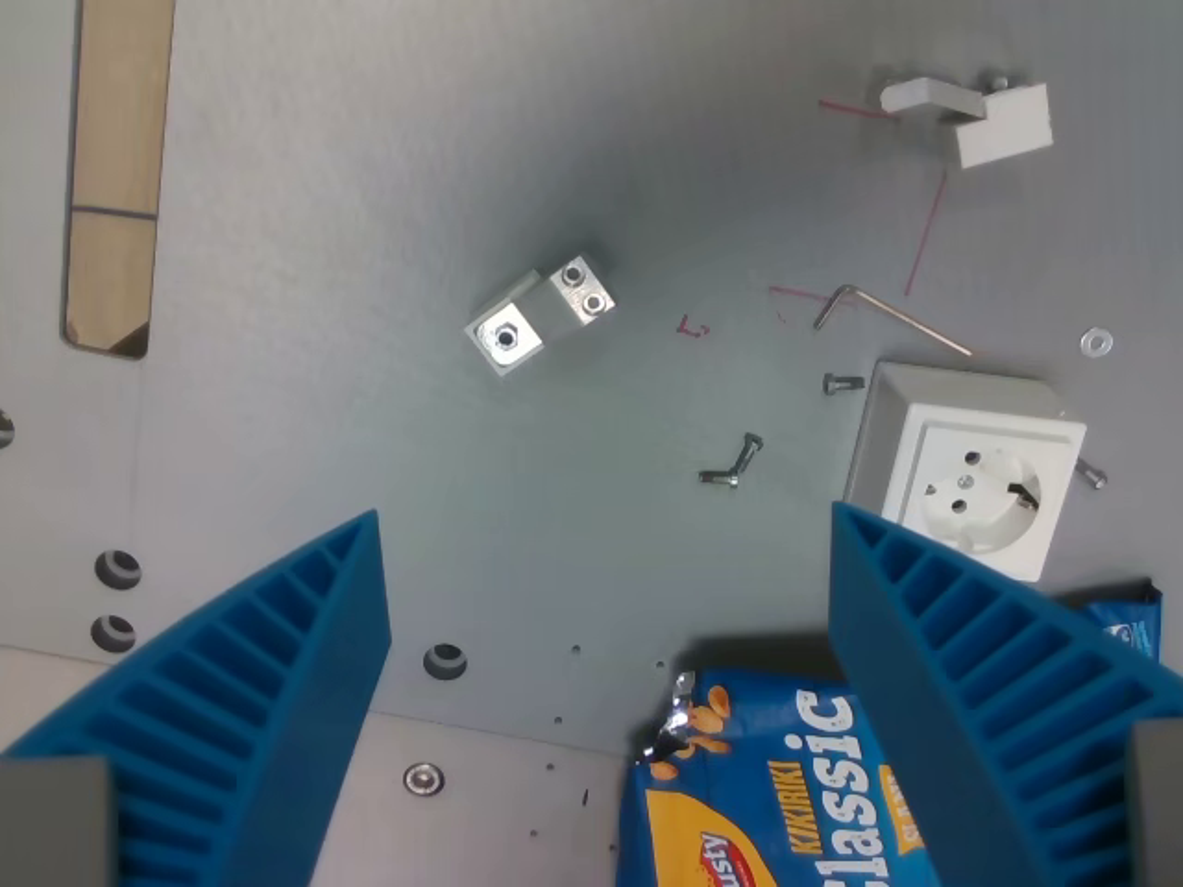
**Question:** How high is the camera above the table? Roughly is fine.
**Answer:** roughly 0.40 m

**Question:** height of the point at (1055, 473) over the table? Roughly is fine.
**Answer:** roughly 0.05 m

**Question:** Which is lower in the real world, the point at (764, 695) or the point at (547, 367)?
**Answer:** the point at (547, 367)

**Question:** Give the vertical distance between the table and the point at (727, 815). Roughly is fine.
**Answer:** roughly 0.07 m

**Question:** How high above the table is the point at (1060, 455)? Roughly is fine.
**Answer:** roughly 0.05 m

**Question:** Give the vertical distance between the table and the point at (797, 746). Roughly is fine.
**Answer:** roughly 0.05 m

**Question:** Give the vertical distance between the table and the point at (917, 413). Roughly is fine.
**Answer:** roughly 0.05 m

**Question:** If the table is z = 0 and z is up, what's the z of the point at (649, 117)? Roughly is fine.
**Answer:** roughly 0.00 m

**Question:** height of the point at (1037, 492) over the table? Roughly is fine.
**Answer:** roughly 0.05 m

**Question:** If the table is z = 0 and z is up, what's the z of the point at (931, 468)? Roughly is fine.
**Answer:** roughly 0.05 m

